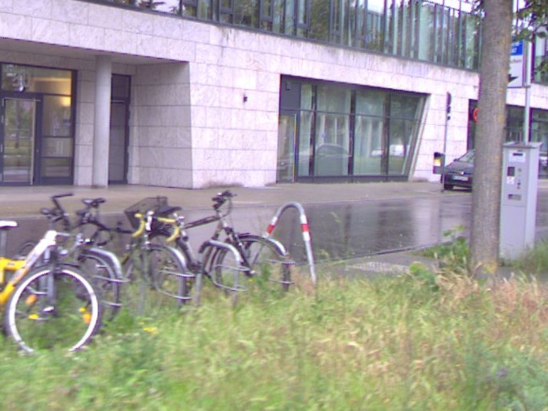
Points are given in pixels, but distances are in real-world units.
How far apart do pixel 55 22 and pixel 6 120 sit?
724cm

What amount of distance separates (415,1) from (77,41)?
18.2m

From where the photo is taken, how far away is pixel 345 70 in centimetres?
3007

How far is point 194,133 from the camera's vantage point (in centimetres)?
2383

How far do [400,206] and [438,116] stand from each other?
15.1 meters

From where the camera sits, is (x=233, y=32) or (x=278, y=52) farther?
(x=278, y=52)

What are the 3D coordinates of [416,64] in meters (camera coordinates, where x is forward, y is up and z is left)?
(34.14, 5.41, -5.38)

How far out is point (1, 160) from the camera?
2551cm

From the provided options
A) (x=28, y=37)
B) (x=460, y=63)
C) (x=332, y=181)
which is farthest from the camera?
(x=460, y=63)

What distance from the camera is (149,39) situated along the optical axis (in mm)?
21991

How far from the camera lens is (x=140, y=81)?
24.7 m

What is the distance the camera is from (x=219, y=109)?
24.7 meters

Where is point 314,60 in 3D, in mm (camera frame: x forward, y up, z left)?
(28477, 4742, -1272)

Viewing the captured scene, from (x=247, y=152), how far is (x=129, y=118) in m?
3.84

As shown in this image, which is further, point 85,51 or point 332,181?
point 332,181

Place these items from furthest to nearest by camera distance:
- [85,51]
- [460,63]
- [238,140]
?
[460,63] > [238,140] > [85,51]

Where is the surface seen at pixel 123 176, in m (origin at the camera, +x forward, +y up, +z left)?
(25.20, 0.85, 4.63)

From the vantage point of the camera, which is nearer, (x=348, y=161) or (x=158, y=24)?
(x=158, y=24)

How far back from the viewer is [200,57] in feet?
78.1

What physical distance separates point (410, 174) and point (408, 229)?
18592mm

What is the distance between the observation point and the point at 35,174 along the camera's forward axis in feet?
72.2

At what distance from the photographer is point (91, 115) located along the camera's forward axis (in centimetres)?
2336

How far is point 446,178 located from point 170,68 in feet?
33.9
